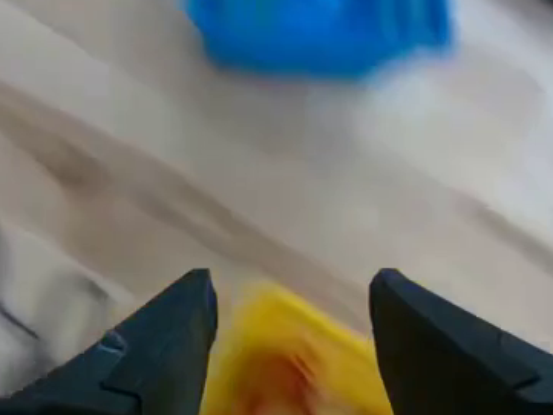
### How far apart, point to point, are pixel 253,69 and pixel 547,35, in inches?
7.1 inches.

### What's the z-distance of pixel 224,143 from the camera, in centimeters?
24.4 centimeters.

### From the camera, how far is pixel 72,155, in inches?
8.9 inches.

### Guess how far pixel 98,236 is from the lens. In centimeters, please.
22.2 centimeters.

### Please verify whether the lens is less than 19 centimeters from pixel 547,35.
No.

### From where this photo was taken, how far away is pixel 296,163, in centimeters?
25.0 centimeters.

